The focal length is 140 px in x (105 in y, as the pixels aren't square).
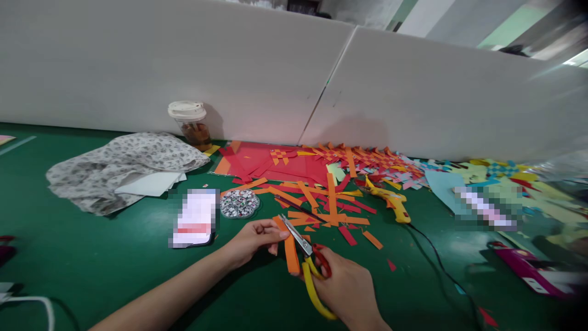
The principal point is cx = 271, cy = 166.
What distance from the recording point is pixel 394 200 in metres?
0.401

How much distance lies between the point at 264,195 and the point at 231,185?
9.9 cm

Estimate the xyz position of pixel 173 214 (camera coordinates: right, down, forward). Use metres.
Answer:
(-0.223, 0.144, 0.325)

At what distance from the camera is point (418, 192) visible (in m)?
0.478

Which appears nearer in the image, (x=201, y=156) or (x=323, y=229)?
(x=323, y=229)

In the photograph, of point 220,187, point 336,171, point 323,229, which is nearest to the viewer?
point 323,229

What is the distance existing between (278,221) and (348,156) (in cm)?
43.8

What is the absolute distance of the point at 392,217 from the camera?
0.387 metres

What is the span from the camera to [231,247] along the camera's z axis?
230 millimetres

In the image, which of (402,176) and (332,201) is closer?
(332,201)

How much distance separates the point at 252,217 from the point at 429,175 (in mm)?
667

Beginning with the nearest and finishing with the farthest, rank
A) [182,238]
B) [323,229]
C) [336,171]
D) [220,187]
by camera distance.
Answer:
1. [182,238]
2. [323,229]
3. [220,187]
4. [336,171]

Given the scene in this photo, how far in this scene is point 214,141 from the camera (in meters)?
0.553

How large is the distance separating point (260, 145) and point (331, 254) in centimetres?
46.7

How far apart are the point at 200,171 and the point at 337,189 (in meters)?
0.422

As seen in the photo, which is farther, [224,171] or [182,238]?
[224,171]

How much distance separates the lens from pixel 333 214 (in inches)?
14.52

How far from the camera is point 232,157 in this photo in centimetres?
48.7

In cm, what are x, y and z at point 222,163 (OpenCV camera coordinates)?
(-15.8, -1.4, 46.2)

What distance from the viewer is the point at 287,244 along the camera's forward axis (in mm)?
233

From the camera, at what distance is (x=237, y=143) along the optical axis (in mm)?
551

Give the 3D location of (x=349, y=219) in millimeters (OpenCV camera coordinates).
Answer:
(200, 178, 367)

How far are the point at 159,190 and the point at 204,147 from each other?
232 mm
